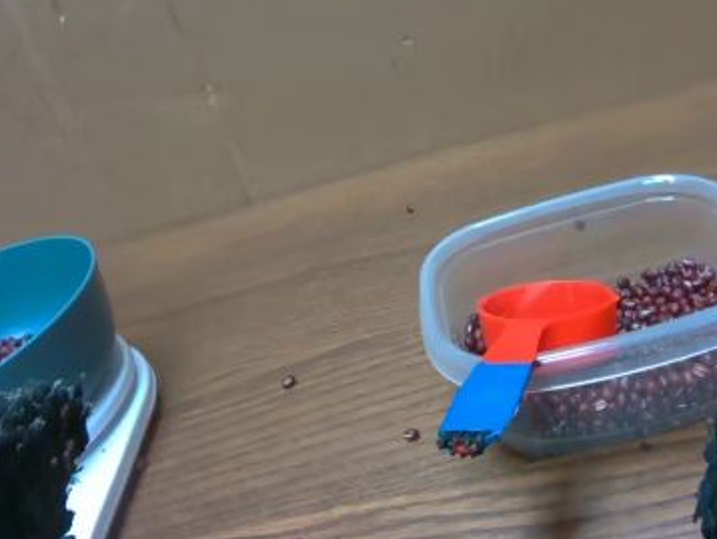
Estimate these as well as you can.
gripper to the bowl at (x=27, y=289): go left or go right?
Answer:
left
how much further does the gripper need to advance to be level with the bowl at (x=27, y=289)
I need it in centimetres.
Answer:
28.6
